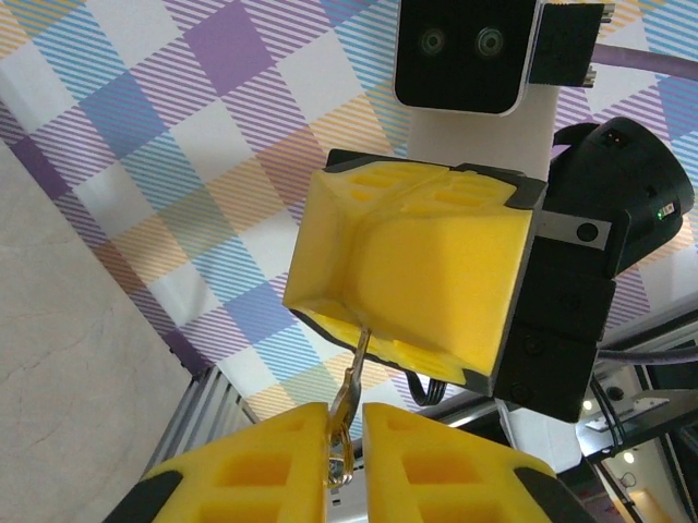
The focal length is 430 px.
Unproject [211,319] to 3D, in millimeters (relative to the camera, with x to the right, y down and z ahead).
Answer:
(-218, 94, 709)

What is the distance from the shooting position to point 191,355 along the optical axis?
2.402 feet

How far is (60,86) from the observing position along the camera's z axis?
57.6cm

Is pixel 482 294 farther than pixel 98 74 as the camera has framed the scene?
No

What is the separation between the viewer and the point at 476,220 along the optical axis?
0.08 meters

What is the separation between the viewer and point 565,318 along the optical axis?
0.425 ft

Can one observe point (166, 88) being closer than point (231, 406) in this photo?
Yes

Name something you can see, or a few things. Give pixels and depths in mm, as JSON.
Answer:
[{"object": "key", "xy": [351, 404], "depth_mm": 89}]

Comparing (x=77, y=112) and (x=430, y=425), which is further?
(x=77, y=112)

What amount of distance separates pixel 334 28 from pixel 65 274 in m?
0.46

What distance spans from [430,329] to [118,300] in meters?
0.61

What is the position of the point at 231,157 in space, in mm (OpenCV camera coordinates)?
(-159, -151, 614)

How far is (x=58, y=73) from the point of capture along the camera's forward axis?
570mm

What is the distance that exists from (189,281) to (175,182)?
0.521 ft

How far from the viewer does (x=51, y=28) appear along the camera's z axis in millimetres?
551

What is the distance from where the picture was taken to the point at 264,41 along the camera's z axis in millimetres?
559

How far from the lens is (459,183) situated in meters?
0.11

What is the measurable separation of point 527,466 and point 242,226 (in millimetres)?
620
